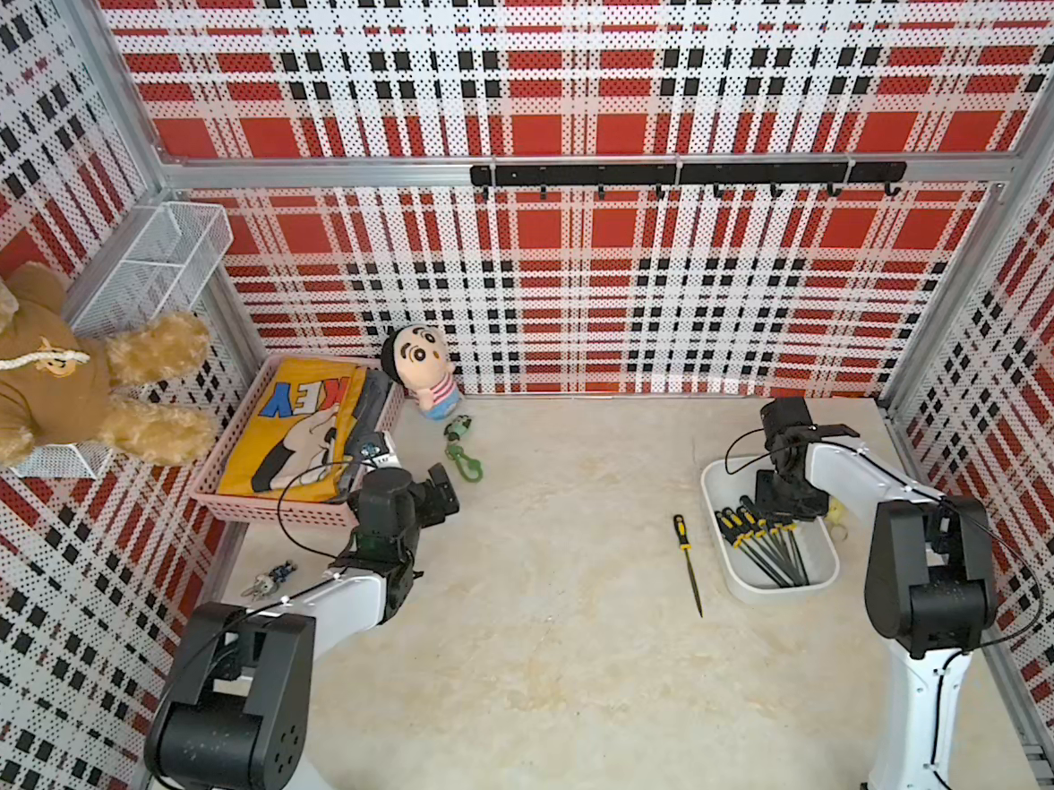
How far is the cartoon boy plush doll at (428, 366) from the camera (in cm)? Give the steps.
Endpoints: (392, 330), (463, 401)
Real size ≈ 17.4 cm
Size in pixels = √((463 - 392)² + (401 - 330)²) = 100 px
Focal length ≈ 660 px
Depth = focal length × real size / size in pixels = 660 × 17.4 / 100 = 114.8 cm
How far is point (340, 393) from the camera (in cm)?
112.1
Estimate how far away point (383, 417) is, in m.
1.10
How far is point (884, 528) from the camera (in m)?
0.60
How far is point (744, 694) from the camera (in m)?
0.89
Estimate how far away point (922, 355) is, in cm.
115.7
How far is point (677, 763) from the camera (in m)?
0.83
